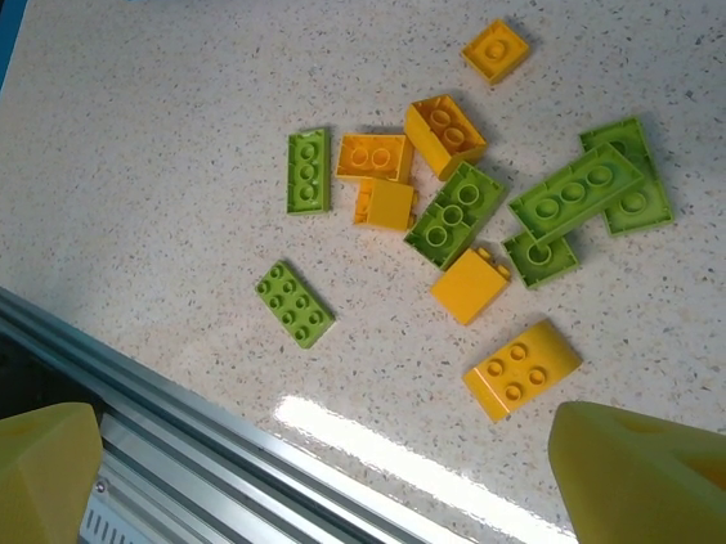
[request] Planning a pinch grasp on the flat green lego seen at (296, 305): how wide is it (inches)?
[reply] approximately 1.3 inches
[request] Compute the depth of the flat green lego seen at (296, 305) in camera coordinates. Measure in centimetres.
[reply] approximately 37.0 centimetres
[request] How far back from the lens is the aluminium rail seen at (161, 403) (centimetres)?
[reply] approximately 43.7 centimetres
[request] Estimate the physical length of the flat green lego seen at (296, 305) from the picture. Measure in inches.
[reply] approximately 2.5 inches
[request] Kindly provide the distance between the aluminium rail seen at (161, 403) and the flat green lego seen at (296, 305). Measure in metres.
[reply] approximately 0.167 metres
